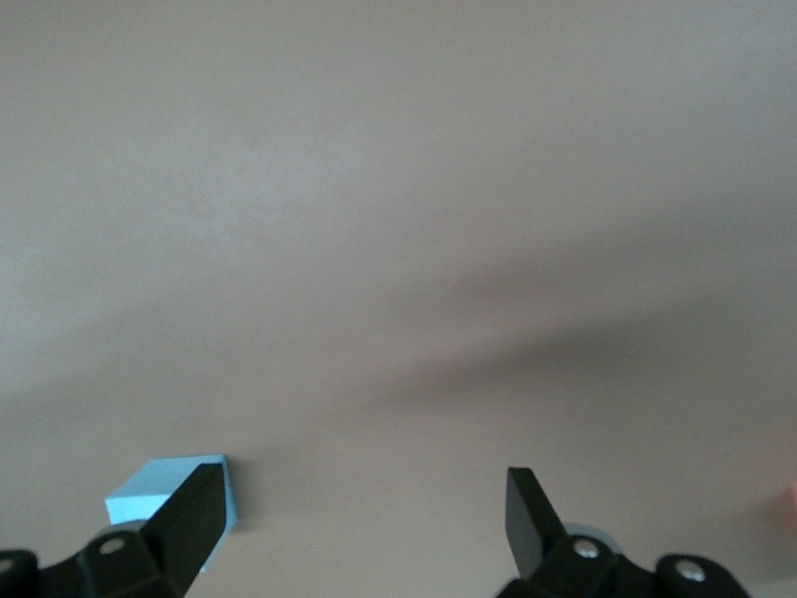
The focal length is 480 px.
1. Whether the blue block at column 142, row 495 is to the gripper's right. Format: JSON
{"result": false}
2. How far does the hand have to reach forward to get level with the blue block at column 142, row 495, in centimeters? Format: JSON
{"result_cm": 17.1}
